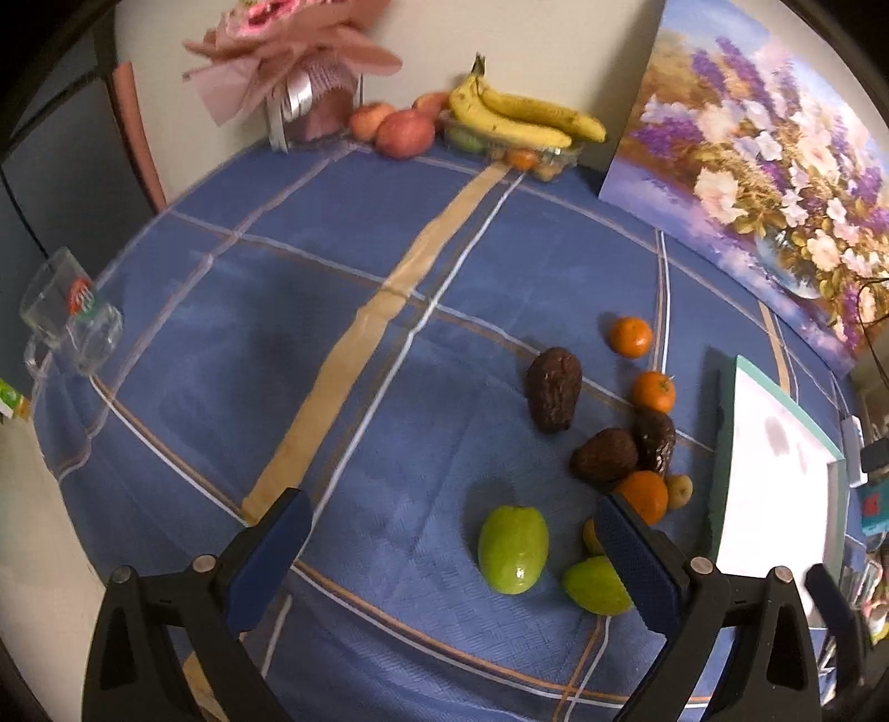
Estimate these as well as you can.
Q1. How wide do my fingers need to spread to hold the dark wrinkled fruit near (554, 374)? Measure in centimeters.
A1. roughly 3.5 cm

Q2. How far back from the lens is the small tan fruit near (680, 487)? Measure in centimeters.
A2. roughly 18.8 cm

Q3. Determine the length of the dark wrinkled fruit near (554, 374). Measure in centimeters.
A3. roughly 5.5 cm

